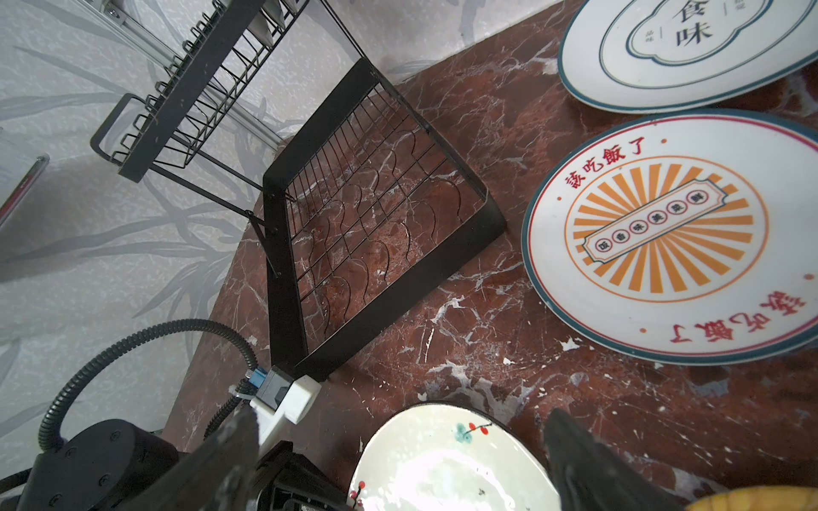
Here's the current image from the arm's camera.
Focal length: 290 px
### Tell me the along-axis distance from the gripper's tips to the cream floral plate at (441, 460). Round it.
around 8 cm

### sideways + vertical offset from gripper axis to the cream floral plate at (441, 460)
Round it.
right by 3 cm and down by 16 cm

